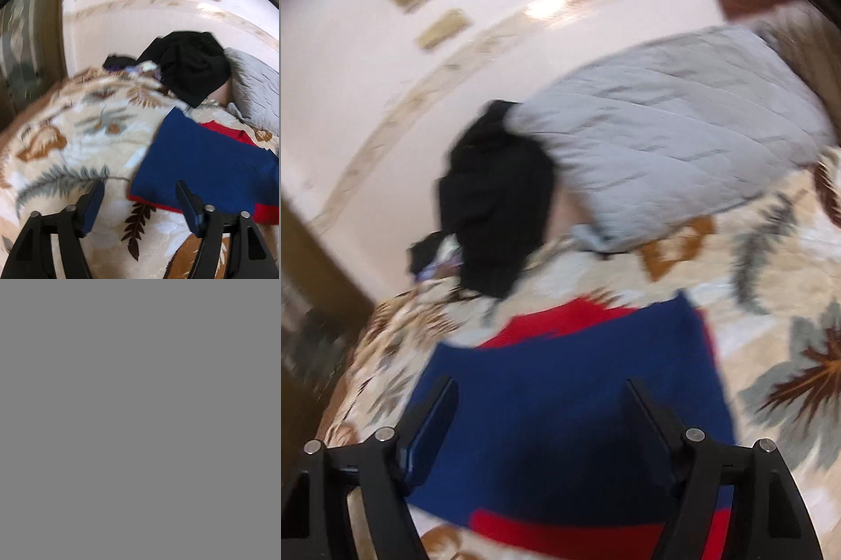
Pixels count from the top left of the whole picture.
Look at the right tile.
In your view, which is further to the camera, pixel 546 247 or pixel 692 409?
pixel 546 247

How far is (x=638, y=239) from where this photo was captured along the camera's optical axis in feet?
1.23

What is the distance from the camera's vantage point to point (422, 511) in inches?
7.71

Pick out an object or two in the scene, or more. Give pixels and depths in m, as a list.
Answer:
- pale wall (354, 104): 0.629 m

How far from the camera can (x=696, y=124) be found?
0.33 metres

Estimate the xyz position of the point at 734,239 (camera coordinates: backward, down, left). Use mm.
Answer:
(-297, -55, -223)

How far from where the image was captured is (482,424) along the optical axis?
0.833 feet

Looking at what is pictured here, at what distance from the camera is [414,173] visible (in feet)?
2.68

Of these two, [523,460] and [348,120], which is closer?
[523,460]

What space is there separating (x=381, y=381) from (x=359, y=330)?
75.5cm

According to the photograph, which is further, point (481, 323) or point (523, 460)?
point (481, 323)

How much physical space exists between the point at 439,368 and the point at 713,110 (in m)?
0.59

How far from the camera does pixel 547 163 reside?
20.27 inches

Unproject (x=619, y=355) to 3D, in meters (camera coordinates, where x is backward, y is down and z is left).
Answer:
(-0.256, 0.073, -0.059)

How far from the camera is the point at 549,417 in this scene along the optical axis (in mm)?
232

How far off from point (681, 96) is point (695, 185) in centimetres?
17.2

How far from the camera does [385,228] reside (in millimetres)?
965

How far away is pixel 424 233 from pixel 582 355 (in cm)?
93.0
